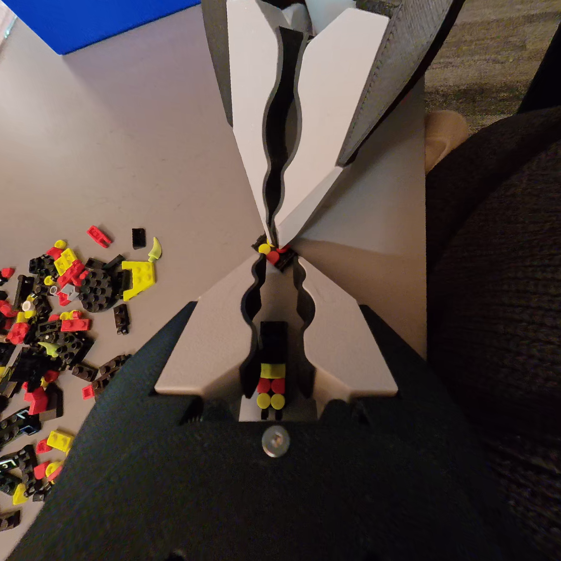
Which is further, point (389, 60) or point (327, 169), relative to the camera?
point (327, 169)

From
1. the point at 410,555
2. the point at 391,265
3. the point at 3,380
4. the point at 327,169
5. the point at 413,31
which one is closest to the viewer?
the point at 410,555

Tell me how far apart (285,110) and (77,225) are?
0.654 feet

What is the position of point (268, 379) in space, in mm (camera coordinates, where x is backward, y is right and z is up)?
(-134, -7, -56)

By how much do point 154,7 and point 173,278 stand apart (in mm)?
286

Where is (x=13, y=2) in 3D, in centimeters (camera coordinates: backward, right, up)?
(-21.6, -24.5, 25.5)

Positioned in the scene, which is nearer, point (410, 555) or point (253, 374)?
point (410, 555)

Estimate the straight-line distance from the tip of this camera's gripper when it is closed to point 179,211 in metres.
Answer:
0.095

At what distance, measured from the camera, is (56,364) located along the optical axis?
16.7 cm

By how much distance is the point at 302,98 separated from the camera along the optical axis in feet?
0.286

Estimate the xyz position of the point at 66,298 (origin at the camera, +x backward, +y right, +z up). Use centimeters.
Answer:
(-17.9, -16.3, -1.4)

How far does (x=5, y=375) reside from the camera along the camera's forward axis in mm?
175

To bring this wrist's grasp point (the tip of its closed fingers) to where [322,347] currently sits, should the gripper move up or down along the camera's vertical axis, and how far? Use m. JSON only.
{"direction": "down", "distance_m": 0.036}

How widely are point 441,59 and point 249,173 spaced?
1411mm

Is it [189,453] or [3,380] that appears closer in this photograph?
[189,453]

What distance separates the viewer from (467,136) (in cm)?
16.9

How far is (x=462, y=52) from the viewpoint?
0.976 m

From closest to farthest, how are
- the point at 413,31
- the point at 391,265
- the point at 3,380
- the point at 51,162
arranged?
the point at 413,31 < the point at 391,265 < the point at 3,380 < the point at 51,162

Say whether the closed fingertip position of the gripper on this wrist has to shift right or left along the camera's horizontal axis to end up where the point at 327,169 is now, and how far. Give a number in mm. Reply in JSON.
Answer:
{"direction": "right", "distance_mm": 19}

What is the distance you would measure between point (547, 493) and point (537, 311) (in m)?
0.055

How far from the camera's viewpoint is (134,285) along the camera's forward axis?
17.0 cm

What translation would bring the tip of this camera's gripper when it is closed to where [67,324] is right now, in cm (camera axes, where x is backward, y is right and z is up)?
(-1.4, -15.1, -4.6)

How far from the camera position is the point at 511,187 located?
0.373 ft

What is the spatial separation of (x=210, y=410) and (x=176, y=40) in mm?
335

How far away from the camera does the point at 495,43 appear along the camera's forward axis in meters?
0.962

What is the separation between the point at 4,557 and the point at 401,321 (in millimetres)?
281

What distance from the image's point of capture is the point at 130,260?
0.181m
